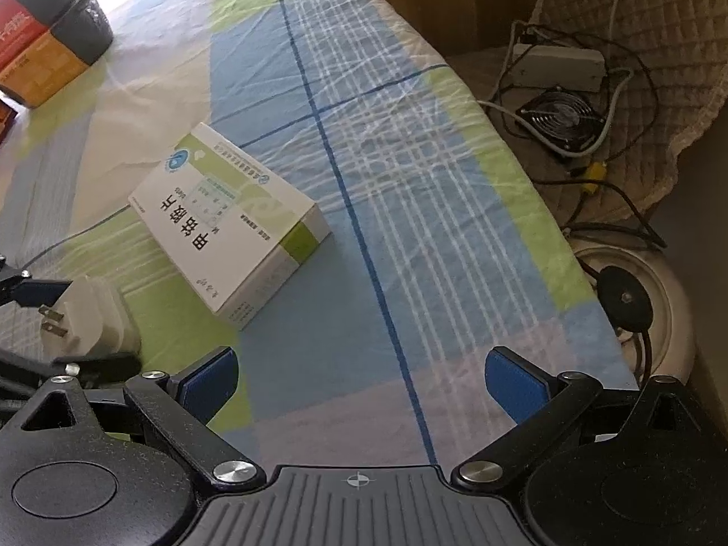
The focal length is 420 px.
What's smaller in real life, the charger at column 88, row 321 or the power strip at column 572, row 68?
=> charger
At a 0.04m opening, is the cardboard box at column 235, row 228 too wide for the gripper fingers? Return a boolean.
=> true
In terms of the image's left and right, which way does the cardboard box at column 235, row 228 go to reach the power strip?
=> right
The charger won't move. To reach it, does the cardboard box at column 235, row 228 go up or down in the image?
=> down
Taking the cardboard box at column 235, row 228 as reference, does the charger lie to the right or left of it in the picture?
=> left
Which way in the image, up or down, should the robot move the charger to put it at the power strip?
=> up
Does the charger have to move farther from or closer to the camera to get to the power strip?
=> farther
